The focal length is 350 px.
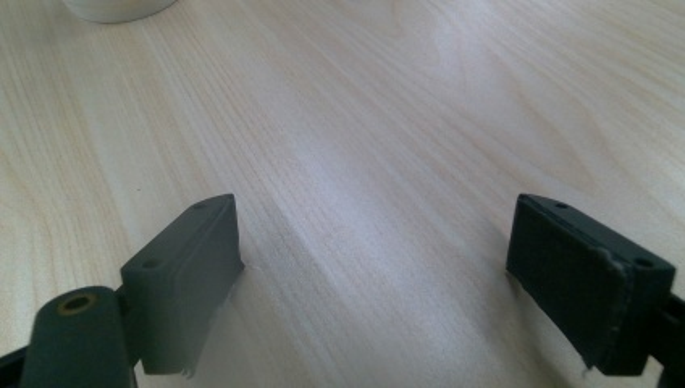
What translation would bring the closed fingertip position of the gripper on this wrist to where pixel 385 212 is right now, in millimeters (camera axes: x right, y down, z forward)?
(5, 0, 2)

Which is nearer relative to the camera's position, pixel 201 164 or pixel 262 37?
pixel 201 164

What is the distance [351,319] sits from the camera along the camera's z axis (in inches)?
3.88

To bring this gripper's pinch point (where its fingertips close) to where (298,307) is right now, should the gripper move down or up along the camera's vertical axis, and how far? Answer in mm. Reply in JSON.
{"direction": "down", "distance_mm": 26}

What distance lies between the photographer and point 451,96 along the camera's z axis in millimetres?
137

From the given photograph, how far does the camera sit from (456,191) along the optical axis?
0.117m

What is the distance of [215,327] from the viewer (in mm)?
98

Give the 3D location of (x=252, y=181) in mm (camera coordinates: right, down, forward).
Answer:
(-31, -4, 121)

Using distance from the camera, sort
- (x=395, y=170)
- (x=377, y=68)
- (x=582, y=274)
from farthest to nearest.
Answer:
(x=377, y=68) → (x=395, y=170) → (x=582, y=274)

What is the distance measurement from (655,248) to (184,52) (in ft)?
0.616

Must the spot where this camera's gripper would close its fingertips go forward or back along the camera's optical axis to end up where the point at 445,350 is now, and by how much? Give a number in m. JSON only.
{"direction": "back", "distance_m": 0.018}

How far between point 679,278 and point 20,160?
0.721 feet

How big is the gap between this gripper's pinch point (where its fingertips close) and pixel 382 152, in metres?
0.025

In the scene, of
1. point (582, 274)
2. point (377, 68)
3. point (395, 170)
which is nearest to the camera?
point (582, 274)

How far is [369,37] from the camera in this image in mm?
154

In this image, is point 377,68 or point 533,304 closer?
point 533,304

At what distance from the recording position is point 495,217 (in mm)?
112

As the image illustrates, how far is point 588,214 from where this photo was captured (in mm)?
112

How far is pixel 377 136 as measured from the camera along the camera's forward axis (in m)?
0.129

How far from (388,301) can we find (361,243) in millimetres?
19

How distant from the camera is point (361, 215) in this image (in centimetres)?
11.4

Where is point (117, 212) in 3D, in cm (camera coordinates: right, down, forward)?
(-7.5, 0.6, 11.6)

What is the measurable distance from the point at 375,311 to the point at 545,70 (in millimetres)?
119

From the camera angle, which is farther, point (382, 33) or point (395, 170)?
point (382, 33)

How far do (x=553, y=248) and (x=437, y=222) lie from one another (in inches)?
1.60

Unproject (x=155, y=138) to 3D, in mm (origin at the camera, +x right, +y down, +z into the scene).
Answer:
(-70, -21, 131)

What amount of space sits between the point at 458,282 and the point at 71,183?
0.134 meters
